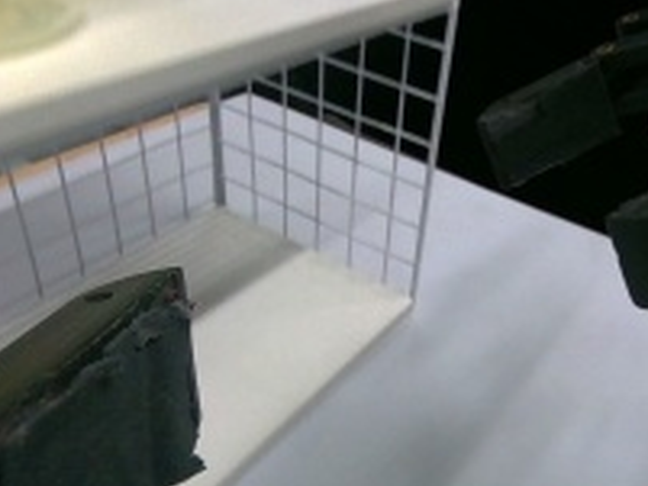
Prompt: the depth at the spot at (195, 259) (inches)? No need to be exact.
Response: The spot at (195, 259) sits about 17 in away.

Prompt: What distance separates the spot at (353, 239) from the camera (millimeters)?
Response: 485 mm, roughly.

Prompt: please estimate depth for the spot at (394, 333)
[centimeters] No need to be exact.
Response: I'd say 41 cm.

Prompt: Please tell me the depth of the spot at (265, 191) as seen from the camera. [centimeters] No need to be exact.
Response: I'd estimate 53 cm.

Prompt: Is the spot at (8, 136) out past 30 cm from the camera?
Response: No.

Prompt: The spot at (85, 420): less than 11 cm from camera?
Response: Yes.

